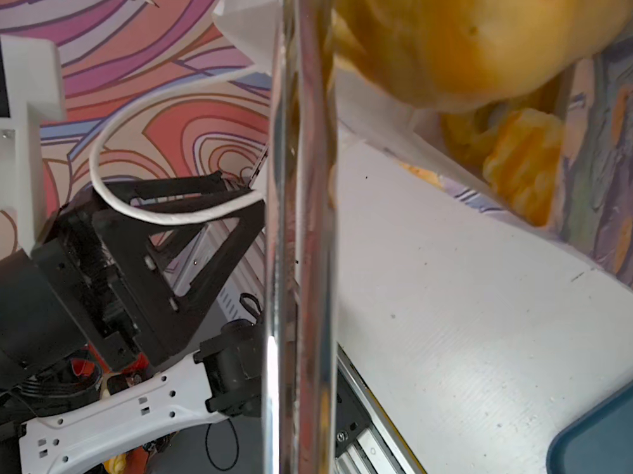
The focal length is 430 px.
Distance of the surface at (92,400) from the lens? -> The distance between the lens and the surface at (92,400) is 0.419 m.
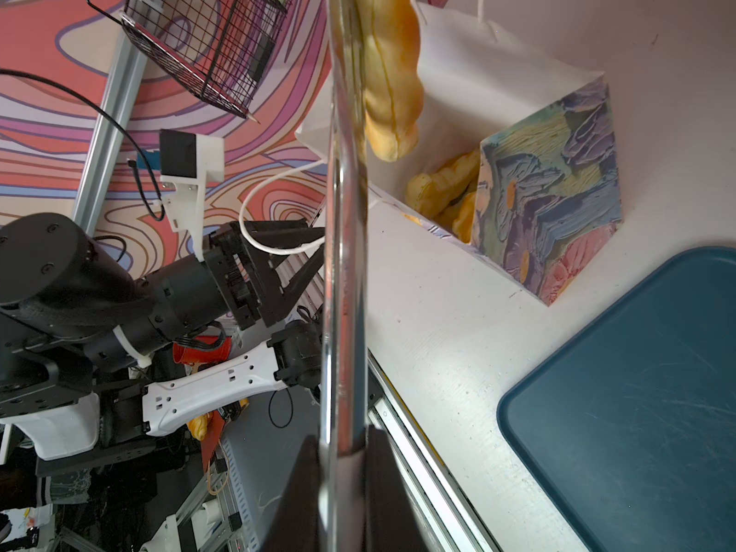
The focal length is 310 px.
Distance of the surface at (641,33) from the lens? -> The distance between the lens and the surface at (641,33) is 0.372 m.
